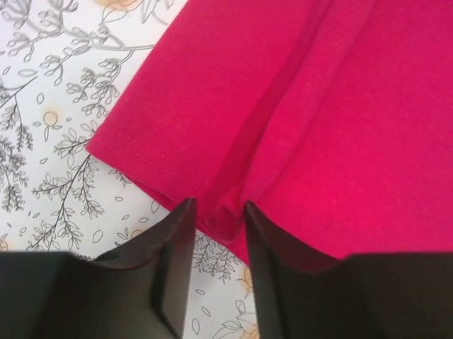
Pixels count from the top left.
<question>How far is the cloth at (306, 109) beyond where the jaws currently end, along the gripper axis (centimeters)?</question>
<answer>5.0 cm</answer>
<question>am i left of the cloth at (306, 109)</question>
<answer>yes</answer>
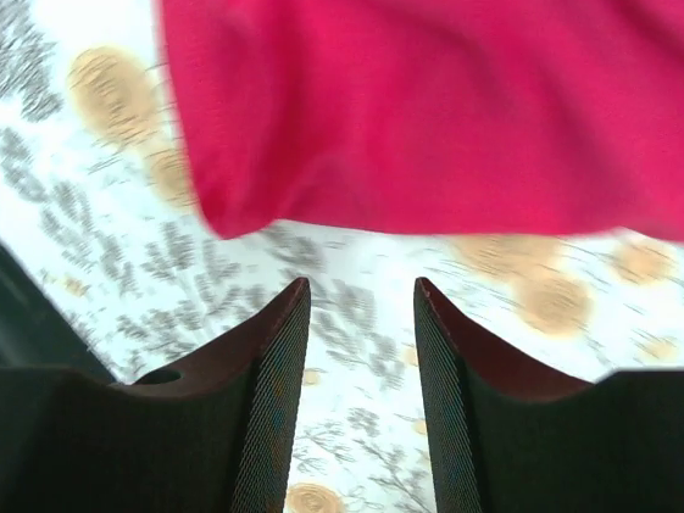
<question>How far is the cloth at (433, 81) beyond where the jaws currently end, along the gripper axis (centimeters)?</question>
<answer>7.0 cm</answer>
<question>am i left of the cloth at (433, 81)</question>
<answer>yes</answer>
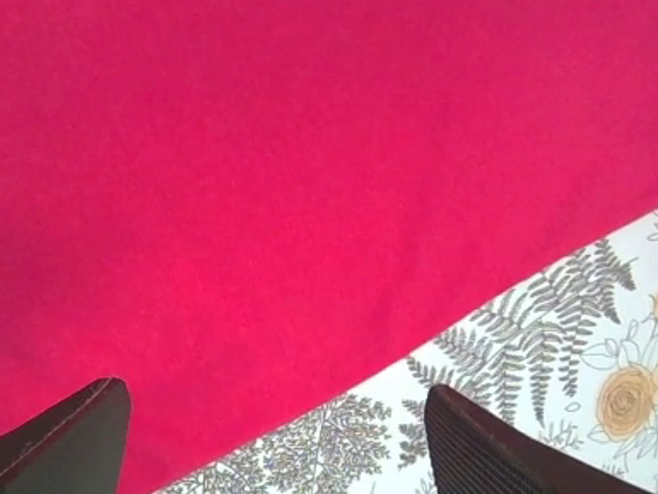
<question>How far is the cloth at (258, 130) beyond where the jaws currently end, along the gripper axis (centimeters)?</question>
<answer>14.2 cm</answer>
